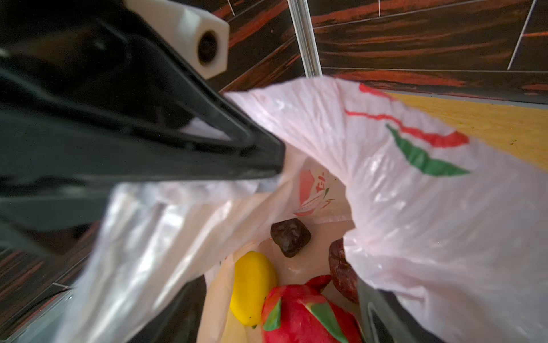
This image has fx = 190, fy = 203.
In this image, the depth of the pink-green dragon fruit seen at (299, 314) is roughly 17.5 centimeters.
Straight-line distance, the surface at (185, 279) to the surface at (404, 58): 56.8 centimeters.
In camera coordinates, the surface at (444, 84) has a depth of 41.9 centimeters.
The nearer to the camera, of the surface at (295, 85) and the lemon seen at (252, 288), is the surface at (295, 85).
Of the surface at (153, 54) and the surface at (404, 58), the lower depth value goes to the surface at (153, 54).
